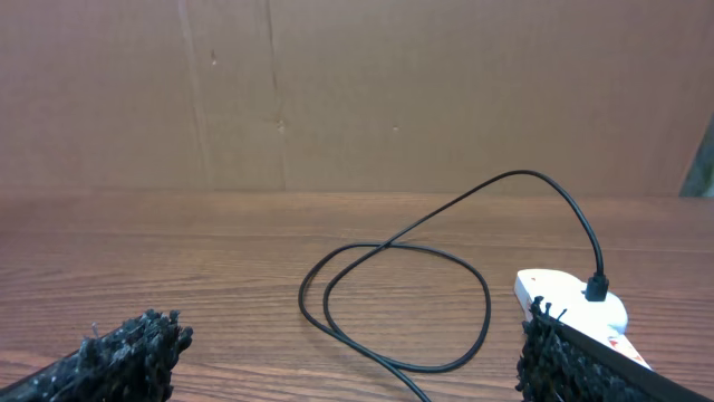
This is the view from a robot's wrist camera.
In the left-right direction, the small black plug at (596,290) is displaced from the claw by 19.3 centimeters right.
